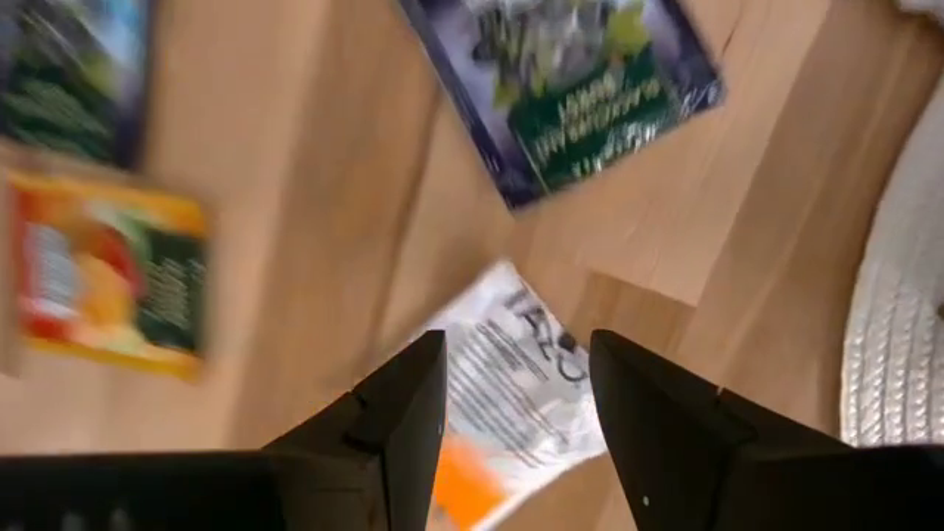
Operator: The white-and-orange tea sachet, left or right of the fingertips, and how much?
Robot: Left by 4mm
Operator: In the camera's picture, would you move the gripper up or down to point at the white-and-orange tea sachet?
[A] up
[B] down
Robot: [B]
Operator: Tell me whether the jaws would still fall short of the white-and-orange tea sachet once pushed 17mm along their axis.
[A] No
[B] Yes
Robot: [B]
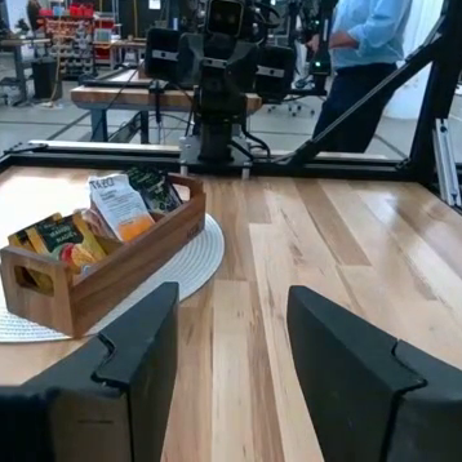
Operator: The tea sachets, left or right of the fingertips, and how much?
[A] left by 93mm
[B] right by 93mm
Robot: [A]
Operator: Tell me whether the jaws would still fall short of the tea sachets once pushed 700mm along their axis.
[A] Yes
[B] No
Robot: [B]
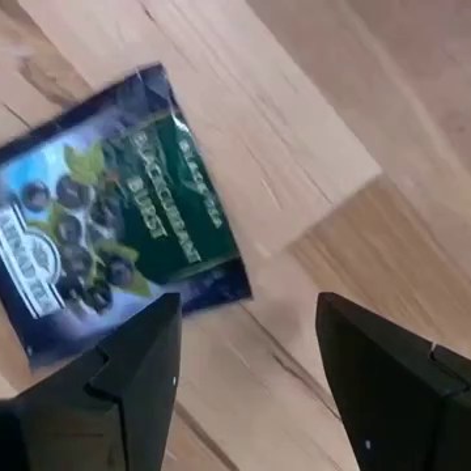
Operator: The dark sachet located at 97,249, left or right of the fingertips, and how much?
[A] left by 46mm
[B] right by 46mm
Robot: [A]
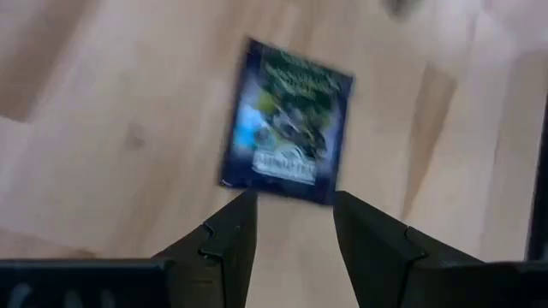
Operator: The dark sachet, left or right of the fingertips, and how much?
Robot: Left by 5mm
